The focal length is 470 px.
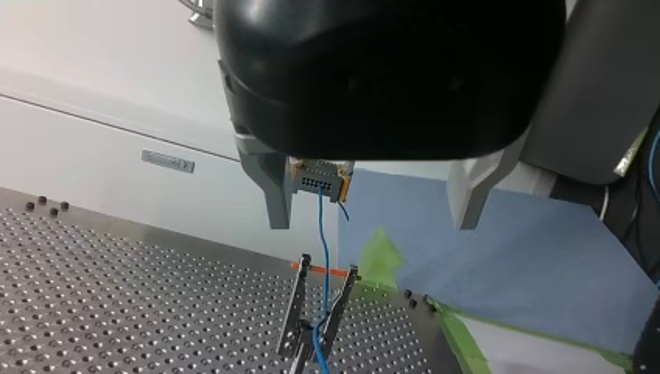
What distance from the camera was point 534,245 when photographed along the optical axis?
1.01m

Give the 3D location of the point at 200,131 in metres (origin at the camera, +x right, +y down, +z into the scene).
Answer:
(-0.329, -0.170, 1.151)

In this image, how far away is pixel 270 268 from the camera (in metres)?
0.65

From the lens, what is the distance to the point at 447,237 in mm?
977

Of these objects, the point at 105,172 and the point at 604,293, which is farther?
the point at 105,172

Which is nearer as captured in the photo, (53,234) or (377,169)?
(53,234)

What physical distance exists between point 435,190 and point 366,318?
1.919ft

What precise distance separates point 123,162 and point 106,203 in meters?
0.11

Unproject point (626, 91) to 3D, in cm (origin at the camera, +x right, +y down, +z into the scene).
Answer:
(67.1, -25.5, 109.4)

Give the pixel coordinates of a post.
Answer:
(299,312)

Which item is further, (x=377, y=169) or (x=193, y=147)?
(x=377, y=169)

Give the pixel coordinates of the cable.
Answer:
(321, 226)

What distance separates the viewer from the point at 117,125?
107.9cm

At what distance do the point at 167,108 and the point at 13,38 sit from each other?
426 millimetres

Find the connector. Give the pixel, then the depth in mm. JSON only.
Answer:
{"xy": [315, 179], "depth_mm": 440}

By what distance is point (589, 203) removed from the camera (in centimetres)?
121.5

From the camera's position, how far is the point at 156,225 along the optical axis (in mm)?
1137

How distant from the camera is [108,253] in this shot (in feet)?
1.83

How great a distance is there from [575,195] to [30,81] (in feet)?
4.76

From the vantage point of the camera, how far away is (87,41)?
125.2cm
